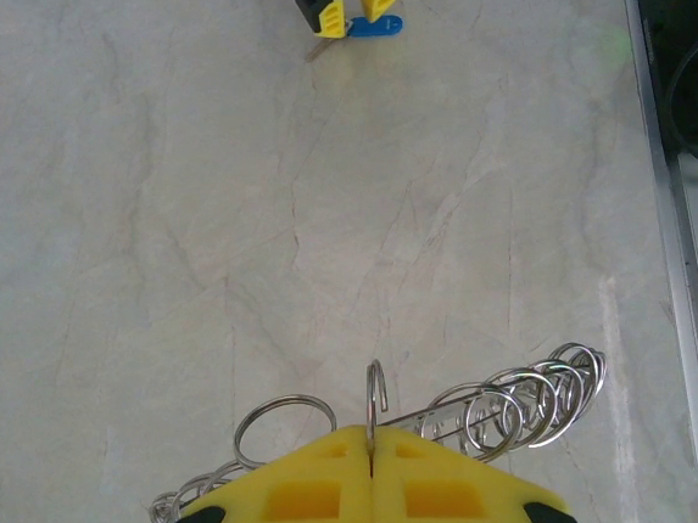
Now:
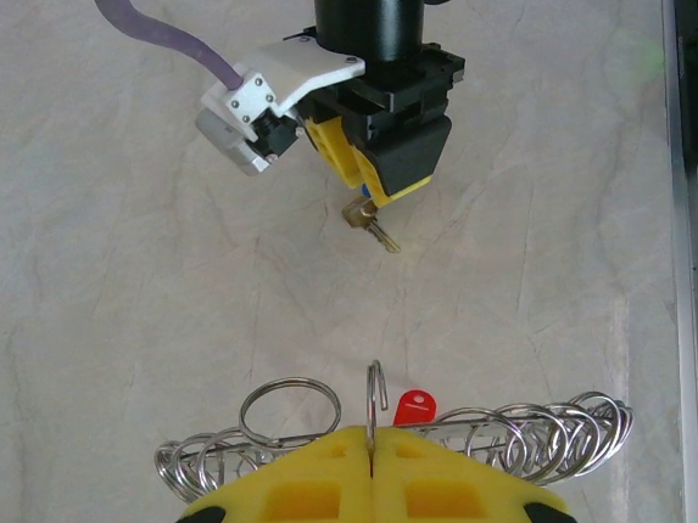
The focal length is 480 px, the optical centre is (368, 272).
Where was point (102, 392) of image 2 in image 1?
[74, 464]
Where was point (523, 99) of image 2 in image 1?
[491, 100]
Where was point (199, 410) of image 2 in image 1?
[181, 473]
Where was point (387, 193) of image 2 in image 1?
moved
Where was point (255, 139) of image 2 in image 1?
moved
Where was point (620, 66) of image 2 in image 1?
[587, 56]
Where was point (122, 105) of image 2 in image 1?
[68, 145]
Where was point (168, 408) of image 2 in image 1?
[148, 474]
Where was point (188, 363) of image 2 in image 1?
[164, 422]
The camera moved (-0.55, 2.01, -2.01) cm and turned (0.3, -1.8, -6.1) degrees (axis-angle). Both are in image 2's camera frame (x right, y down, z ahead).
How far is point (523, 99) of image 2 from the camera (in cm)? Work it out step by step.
Match in image 1: (491, 100)
Lens distortion: small
With the camera's turn undone = (491, 100) rotated by (-0.3, 1.8, 6.1) degrees = (525, 116)
Disparity in y = 116 - 99 = 17 px
Pixels from centre = 116 - 272 = -156 px
Depth = (focal length * move down - pixels from centre * move ahead) / disparity = (480 * 2.01 - (-156) * (-2.01)) / 17 = (964.8 - 313.56) / 17 = 651.24 / 17 = 38.3 cm
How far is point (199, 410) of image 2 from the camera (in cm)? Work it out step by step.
Match in image 1: (181, 473)
Lens distortion: small
With the camera's turn undone = (181, 473) rotated by (-0.3, 1.8, 6.1) degrees = (178, 453)
Disparity in y = 453 - 410 = 43 px
Pixels from centre = 453 - 272 = 181 px
Depth = (focal length * move down - pixels from centre * move ahead) / disparity = (480 * 2.01 - 181 * (-2.01)) / 43 = (964.8 - (-363.81)) / 43 = 1328.61 / 43 = 30.9 cm
